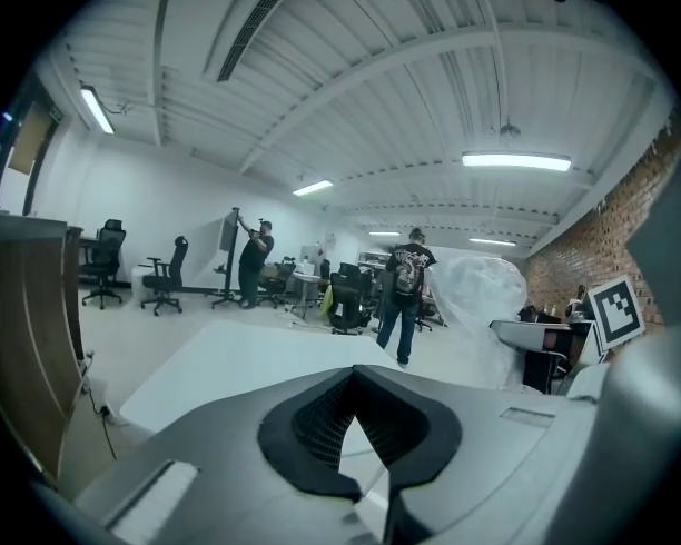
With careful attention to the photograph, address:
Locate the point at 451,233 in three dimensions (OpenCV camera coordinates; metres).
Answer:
(3.103, -1.131, 4.153)

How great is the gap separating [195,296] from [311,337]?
3185mm

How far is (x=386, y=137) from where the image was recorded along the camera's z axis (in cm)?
175.2

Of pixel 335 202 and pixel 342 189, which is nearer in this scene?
pixel 342 189

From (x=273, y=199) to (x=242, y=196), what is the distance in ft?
2.337

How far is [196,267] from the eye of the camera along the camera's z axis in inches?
107.57

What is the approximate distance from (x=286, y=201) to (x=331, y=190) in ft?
3.860

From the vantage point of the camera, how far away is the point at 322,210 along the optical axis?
4.557m

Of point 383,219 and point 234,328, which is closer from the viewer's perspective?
point 234,328

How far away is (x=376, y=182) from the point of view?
8.825ft

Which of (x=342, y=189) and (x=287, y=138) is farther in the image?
(x=342, y=189)

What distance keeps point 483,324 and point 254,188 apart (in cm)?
419.7

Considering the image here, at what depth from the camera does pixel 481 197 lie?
2287 millimetres

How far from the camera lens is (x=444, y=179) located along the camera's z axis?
2239 millimetres

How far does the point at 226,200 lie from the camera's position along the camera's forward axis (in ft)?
9.635

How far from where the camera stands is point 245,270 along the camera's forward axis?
8.806 feet

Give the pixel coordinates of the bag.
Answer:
(483, 296)

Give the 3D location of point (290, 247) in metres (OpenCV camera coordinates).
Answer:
(-1.231, -0.625, 4.077)
